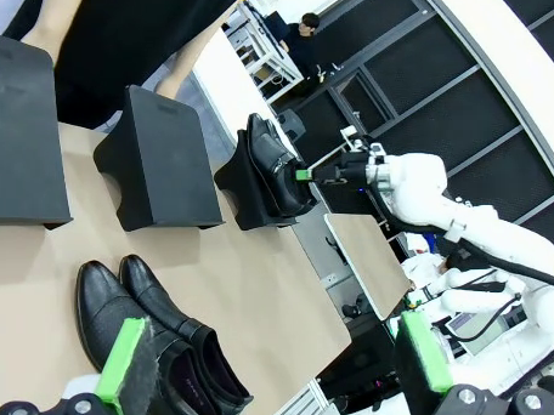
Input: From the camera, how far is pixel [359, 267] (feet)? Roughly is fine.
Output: Looks like 7 ft.
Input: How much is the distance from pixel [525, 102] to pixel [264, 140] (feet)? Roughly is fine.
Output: Looks like 12 ft.
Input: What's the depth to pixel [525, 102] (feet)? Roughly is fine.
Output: I'd say 12 ft.
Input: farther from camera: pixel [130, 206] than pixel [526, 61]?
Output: No
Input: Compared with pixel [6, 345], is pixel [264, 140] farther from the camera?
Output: Yes
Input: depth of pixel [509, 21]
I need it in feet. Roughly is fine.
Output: I'd estimate 12 ft.
